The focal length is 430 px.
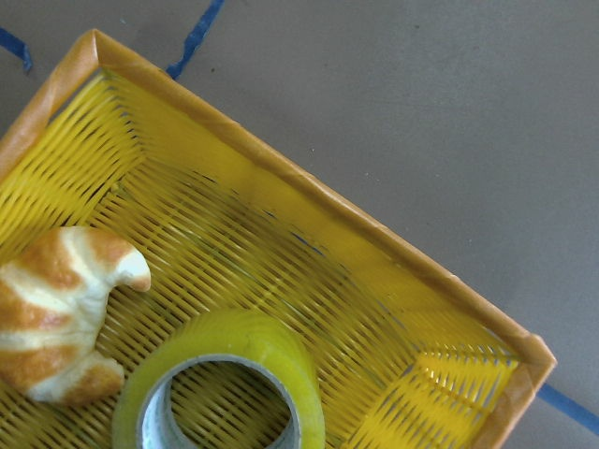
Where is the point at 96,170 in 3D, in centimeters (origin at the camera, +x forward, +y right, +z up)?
(25.4, -12.0, 3.1)

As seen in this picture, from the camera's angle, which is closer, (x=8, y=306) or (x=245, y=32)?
(x=8, y=306)

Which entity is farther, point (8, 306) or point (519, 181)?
point (519, 181)

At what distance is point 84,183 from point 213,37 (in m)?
0.123

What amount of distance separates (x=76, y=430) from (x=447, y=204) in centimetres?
27.2

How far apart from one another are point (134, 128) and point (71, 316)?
0.111m

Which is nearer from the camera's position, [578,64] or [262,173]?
[262,173]

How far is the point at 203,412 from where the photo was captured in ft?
0.884

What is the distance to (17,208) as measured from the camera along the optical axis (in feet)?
0.733

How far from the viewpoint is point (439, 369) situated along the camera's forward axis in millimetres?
255

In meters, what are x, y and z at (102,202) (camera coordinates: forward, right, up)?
(0.270, -0.124, 0.013)

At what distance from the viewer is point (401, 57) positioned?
28.3 cm

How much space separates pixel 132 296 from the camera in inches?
10.54

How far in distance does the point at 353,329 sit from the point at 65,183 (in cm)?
18.8

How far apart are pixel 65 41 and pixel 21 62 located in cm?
3.2

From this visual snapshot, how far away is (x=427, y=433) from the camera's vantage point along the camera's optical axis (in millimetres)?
240

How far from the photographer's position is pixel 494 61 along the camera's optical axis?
11.18 inches

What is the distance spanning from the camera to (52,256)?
230 mm

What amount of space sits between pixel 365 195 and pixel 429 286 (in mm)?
81

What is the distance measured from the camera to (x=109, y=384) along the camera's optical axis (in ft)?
0.817

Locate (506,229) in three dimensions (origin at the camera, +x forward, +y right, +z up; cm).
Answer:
(28.0, 13.3, -0.4)
